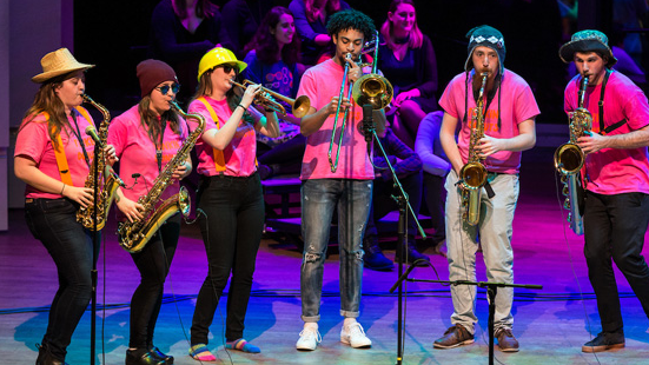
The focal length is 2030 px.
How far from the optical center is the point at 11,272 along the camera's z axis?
50.0 ft

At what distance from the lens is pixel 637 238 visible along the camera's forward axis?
36.7ft

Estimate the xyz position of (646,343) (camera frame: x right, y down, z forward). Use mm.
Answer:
(1856, 928, 11696)

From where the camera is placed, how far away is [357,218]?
11452 millimetres

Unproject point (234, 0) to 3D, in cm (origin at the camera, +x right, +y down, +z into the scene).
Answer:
(-83, -169, 1890)

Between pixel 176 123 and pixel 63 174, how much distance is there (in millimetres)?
999

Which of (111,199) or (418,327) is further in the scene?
(418,327)

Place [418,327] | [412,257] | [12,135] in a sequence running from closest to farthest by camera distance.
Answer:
[418,327]
[412,257]
[12,135]

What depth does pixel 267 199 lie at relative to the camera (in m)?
21.3

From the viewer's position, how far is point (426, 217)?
17.7 metres

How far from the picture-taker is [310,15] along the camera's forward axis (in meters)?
18.4

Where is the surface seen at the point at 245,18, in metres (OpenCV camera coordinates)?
(-0.74, -1.53, 18.92)

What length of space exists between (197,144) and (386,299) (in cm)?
337

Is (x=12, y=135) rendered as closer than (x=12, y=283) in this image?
No

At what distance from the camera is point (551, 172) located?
26.6m

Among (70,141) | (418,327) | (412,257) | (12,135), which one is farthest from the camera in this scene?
(12,135)

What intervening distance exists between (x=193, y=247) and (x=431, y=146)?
227 centimetres

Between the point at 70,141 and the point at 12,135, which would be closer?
the point at 70,141

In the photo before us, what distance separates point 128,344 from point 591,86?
2936 millimetres

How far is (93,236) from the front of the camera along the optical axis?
9608mm

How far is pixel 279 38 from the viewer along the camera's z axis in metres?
17.0

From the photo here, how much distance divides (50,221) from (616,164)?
3242 millimetres

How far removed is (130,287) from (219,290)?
347 cm
